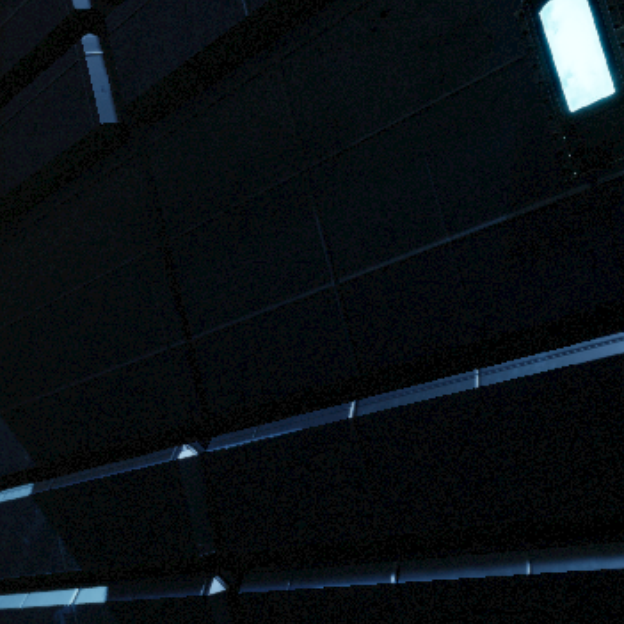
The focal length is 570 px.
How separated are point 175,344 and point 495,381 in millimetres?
2418

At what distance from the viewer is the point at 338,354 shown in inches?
138

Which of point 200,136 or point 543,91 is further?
point 200,136

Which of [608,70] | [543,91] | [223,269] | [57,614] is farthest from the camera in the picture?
[57,614]

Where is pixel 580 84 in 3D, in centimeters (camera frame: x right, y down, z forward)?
(126, -106, 271)

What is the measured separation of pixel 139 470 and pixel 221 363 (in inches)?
40.1

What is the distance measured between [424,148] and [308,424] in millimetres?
1715

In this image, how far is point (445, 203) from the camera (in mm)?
3152

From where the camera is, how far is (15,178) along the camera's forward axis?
4.95 meters

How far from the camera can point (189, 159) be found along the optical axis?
418 cm

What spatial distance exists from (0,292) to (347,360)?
146 inches

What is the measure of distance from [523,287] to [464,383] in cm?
58

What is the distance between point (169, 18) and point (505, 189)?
255 centimetres

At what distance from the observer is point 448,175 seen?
10.3 feet

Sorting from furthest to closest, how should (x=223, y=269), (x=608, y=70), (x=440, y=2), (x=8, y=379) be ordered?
(x=8, y=379), (x=223, y=269), (x=440, y=2), (x=608, y=70)

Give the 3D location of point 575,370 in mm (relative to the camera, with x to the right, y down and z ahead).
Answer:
(1223, 277, 2575)

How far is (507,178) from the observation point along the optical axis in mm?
2976

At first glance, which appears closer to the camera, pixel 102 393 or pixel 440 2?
pixel 440 2

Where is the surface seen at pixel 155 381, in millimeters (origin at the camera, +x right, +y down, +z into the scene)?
(-1182, 542, 4354)

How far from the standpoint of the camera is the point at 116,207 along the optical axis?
4593mm

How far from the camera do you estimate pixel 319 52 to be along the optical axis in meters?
3.61

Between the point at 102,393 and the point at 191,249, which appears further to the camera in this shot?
the point at 102,393

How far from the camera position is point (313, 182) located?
142 inches
